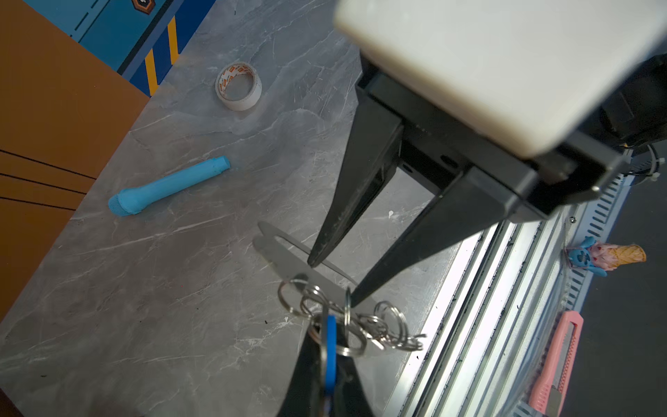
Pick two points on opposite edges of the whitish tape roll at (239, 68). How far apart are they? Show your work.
Real size: about 10.4 cm
Opposite edges: (222, 69), (256, 103)
Apparent size = sqrt((256 - 222)^2 + (103 - 69)^2) = 48 px
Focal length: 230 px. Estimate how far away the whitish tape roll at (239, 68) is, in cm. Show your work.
Distance from the camera = focal length * real size / apparent size = 230 * 10.4 / 48 = 49.8 cm
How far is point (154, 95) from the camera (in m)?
0.53
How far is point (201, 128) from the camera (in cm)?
49.9
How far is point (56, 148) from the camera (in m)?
0.43
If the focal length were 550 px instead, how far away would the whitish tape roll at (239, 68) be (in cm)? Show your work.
Distance from the camera = focal length * real size / apparent size = 550 * 10.4 / 48 = 119.2 cm
